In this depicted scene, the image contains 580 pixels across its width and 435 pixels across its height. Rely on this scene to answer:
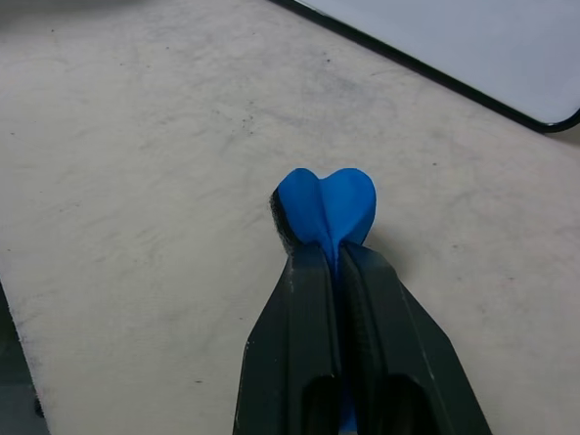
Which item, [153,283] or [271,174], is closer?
[153,283]

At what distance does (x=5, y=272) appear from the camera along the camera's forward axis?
120mm

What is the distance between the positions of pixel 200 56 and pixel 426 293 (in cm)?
15.5

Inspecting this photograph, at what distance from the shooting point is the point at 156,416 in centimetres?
10.1

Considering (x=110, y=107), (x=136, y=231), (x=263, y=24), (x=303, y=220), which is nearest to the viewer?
(x=303, y=220)

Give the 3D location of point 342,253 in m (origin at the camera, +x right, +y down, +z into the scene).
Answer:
(0.012, 0.009, 0.091)

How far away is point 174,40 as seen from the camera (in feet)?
0.655

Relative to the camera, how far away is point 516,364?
116 millimetres

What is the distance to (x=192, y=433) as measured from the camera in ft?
0.326

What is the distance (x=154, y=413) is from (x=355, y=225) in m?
0.073

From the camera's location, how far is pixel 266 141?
0.536 ft

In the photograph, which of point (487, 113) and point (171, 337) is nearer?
point (171, 337)

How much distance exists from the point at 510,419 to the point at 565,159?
0.120 meters

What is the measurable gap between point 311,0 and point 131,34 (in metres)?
0.098

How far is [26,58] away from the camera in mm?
183

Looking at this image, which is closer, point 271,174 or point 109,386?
point 109,386

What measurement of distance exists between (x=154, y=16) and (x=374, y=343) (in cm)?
21.8

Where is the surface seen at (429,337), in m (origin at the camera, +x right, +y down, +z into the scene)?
(0.024, 0.020, 0.065)

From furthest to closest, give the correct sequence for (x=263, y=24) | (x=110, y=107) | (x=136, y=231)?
(x=263, y=24), (x=110, y=107), (x=136, y=231)

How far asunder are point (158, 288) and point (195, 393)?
0.034 metres

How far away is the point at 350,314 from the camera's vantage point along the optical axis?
0.075 meters

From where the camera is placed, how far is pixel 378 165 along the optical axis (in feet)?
0.524

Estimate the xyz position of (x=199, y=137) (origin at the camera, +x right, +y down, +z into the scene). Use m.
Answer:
(-0.038, -0.034, 0.162)
